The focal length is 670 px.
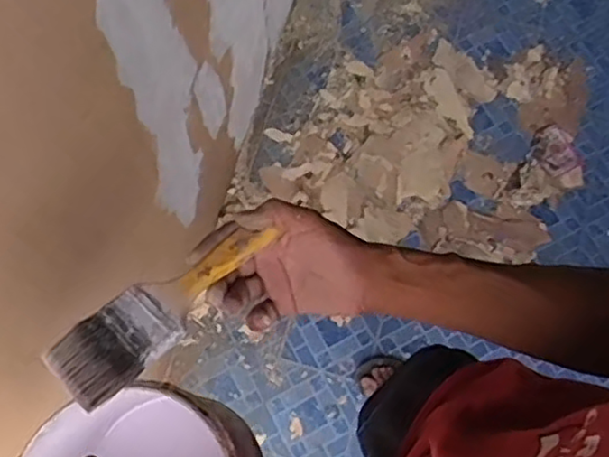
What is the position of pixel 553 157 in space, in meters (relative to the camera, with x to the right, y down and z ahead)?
(0.629, -0.179, 1.699)

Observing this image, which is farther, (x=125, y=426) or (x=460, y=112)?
(x=460, y=112)

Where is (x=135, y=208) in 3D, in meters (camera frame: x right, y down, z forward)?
(-0.258, -0.031, 1.017)

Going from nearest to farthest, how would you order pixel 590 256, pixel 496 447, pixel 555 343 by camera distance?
1. pixel 496 447
2. pixel 555 343
3. pixel 590 256

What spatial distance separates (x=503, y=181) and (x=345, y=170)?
0.40 meters

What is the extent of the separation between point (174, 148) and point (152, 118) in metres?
0.15

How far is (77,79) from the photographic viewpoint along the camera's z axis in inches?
28.20

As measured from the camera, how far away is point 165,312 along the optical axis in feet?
1.58

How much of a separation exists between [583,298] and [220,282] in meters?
0.27

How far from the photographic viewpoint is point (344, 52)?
176.9 centimetres

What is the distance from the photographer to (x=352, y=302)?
1.703 ft

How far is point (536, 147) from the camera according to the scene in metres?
1.71

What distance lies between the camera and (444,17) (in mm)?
1834

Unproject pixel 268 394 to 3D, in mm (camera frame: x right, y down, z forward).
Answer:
(-81, 373, 1504)

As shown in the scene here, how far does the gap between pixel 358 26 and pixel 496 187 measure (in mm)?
574

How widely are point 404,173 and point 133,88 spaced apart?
894 mm

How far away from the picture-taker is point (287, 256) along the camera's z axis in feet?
1.77

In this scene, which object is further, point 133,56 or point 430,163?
point 430,163

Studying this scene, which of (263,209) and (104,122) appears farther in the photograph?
(104,122)

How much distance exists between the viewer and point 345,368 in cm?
151.7

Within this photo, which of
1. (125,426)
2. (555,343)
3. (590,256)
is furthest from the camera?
(590,256)

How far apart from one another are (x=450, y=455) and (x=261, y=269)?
0.668 ft

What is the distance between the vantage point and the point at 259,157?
1.67 metres
